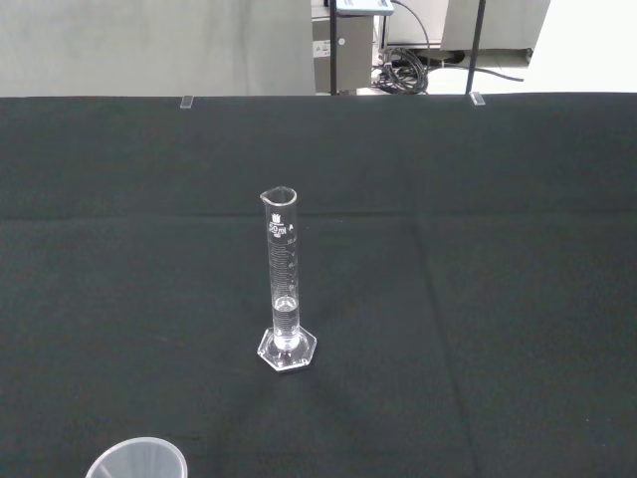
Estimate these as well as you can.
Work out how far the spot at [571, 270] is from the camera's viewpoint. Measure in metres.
0.73 meters.
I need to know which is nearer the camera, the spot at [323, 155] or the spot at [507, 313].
The spot at [507, 313].
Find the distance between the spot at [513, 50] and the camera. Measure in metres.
3.03 meters.
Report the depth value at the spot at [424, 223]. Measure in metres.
0.80 meters.
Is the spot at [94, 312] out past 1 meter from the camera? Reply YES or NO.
NO.
